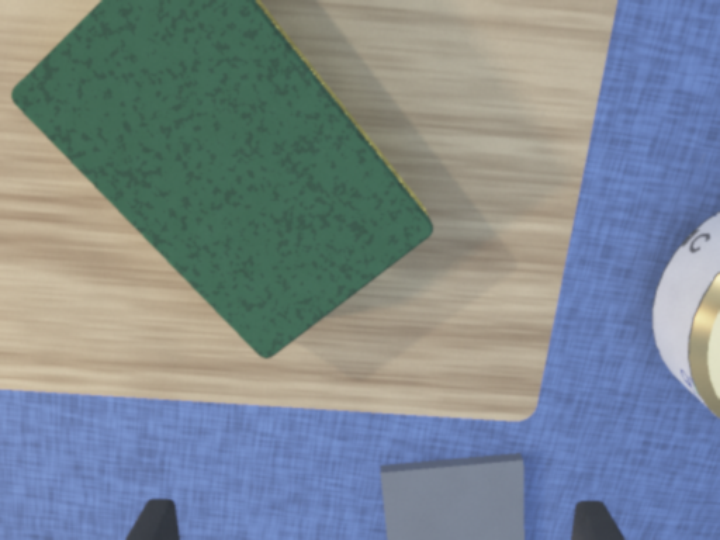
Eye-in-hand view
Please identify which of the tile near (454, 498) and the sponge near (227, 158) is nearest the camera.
the sponge
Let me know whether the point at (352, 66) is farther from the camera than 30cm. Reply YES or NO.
NO
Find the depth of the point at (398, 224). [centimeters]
19.4cm
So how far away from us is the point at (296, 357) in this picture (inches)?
9.4in
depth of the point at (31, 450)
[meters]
0.252m
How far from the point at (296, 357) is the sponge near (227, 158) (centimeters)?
8.7cm
